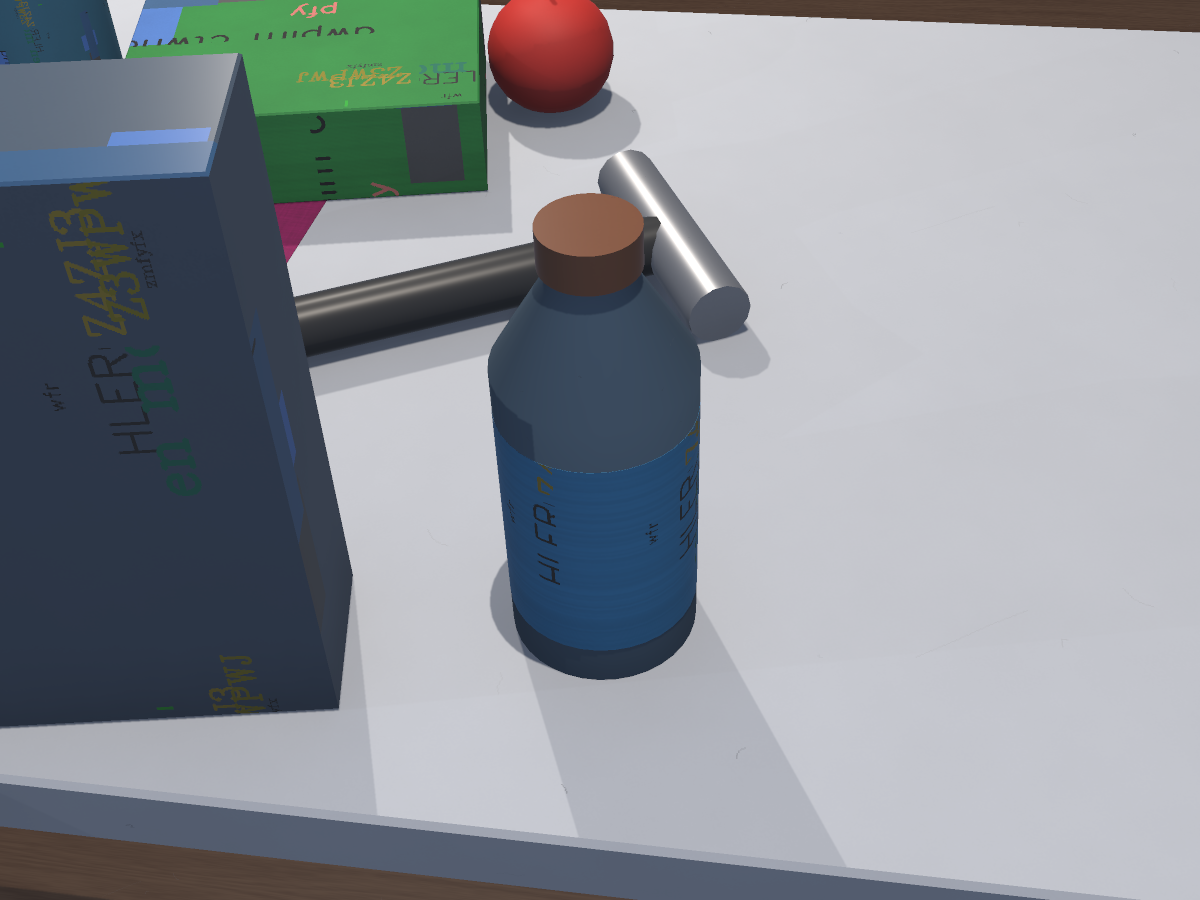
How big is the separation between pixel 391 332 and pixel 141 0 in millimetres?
369

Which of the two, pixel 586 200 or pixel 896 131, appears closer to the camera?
pixel 586 200

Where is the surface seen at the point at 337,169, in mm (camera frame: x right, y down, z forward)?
(-120, -129, 684)

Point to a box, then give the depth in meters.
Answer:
(347, 88), 0.677 meters

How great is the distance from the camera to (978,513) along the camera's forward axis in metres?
0.534

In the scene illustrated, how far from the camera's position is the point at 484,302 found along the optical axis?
0.612 meters

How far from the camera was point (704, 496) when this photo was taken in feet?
1.788

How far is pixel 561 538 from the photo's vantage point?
0.442 meters

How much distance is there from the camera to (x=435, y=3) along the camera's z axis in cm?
73.6

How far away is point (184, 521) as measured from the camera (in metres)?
0.418

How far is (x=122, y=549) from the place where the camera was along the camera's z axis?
0.424 metres

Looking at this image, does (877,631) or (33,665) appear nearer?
(33,665)

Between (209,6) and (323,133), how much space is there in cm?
12.6

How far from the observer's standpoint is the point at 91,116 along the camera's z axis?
0.362 metres

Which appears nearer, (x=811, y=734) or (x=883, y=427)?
(x=811, y=734)

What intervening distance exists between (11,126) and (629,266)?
157 mm

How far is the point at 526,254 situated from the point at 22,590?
10.16 inches

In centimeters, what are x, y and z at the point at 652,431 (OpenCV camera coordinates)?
(1.5, -0.5, 41.7)
